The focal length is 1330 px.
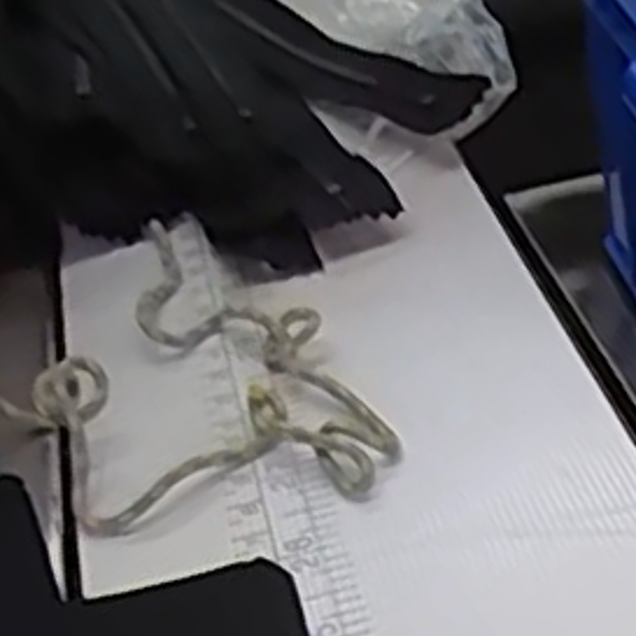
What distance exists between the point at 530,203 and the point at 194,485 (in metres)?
0.606

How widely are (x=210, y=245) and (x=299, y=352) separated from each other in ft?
0.202

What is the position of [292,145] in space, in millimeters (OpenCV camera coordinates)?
(-7, -51, 408)

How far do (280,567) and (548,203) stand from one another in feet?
2.035

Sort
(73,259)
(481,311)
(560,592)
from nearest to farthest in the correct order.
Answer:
(560,592) → (481,311) → (73,259)

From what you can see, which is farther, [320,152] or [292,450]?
[320,152]

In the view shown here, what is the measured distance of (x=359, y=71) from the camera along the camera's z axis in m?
0.433

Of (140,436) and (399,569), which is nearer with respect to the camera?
(399,569)

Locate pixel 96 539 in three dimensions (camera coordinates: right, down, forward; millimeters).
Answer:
(-46, 46, 281)

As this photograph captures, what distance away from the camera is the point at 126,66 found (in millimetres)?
436

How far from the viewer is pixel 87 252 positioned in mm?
379

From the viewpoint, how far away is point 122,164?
391 millimetres

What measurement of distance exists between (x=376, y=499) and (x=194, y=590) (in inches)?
1.67

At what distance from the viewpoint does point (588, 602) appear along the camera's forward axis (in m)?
0.246

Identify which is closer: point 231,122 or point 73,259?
point 73,259

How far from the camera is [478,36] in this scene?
0.439m

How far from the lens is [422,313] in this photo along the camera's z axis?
339mm

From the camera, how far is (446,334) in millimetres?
328

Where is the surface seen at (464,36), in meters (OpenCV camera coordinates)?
(0.048, -0.092, 0.441)

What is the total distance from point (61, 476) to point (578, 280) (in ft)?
1.805

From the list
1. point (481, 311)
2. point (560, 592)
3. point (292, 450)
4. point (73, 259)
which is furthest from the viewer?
point (73, 259)

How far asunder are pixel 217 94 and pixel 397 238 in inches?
3.63

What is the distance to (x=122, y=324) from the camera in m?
0.347
